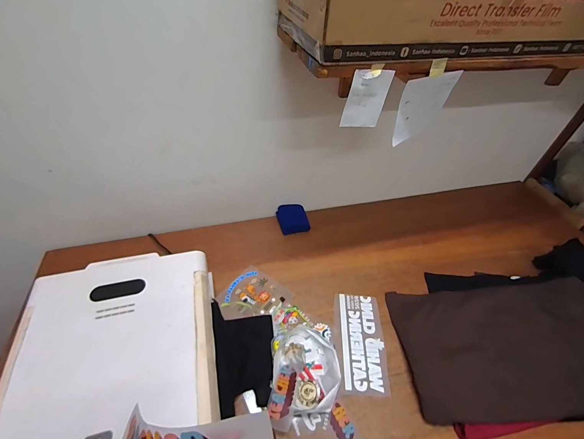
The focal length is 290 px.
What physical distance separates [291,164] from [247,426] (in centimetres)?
89.1

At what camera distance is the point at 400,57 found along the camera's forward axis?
0.489m

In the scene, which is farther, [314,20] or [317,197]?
[317,197]

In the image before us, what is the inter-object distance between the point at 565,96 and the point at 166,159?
4.763 ft

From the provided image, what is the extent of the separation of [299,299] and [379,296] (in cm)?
26.3

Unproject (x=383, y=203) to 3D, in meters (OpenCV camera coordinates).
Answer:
(0.387, -0.065, 1.210)

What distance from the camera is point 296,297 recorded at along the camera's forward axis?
2.957ft

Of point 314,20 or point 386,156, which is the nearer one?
point 314,20

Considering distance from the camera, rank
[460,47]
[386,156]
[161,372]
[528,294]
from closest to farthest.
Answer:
[460,47], [161,372], [528,294], [386,156]

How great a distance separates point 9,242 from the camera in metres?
1.246

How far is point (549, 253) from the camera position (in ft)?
3.380

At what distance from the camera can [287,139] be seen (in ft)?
3.284

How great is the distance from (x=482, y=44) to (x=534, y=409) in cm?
82.4

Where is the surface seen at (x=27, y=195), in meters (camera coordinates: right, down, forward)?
(-1.076, -0.099, 1.166)

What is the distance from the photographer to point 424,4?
43.6 centimetres

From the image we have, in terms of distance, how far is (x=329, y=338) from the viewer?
0.822 m

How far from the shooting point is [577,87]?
1055 mm

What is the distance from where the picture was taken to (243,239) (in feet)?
3.533

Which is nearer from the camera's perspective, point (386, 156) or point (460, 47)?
point (460, 47)

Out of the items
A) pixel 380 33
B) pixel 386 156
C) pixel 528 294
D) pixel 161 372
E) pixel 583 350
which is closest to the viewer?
pixel 380 33

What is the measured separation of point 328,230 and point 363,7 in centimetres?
76.3

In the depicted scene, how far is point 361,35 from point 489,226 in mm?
1048

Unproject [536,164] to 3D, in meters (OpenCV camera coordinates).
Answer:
(1.142, -0.259, 1.342)
